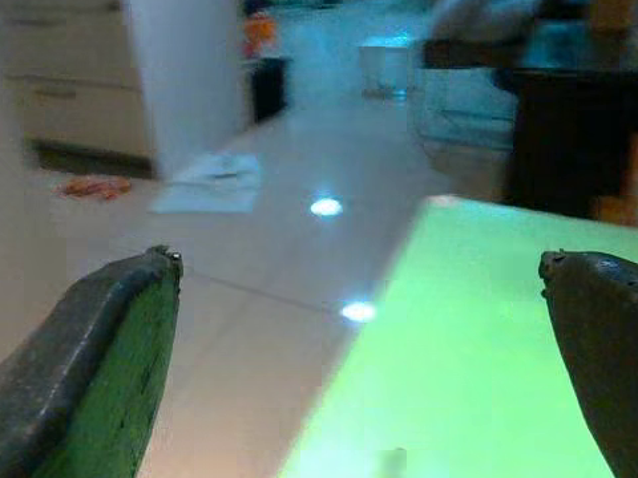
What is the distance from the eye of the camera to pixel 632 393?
0.252 ft

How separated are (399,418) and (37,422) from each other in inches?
12.85

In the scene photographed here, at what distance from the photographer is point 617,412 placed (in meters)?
0.08

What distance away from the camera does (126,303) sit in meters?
0.07

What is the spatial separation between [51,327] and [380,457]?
0.30 metres

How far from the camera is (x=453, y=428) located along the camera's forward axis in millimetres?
348

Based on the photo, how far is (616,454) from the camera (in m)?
0.08

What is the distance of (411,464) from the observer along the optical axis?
0.33 meters

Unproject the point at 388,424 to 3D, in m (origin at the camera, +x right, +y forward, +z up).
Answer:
(0.046, 0.355, -0.121)

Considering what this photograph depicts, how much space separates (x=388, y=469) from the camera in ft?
1.07

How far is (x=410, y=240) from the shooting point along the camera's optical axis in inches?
21.56

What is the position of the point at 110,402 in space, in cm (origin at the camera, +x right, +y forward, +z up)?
(-2.7, 7.0, -2.1)

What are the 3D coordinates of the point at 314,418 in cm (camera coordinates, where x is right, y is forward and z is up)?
(-0.3, 36.3, -12.0)

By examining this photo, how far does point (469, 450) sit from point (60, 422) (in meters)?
0.32

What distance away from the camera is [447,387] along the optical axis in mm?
381
